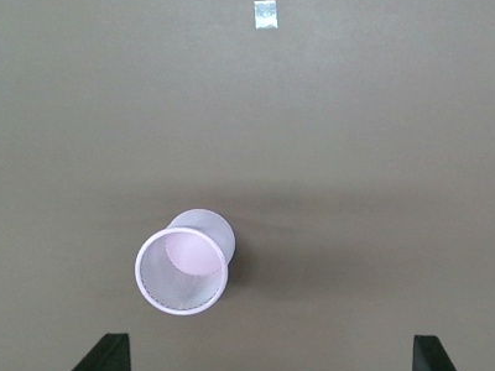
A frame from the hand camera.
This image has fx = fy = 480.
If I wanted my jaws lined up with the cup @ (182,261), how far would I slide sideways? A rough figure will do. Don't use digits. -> Left by one hundred thirty-four millimetres.
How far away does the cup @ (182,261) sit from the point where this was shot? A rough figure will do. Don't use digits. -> Five hundred sixty-eight millimetres.
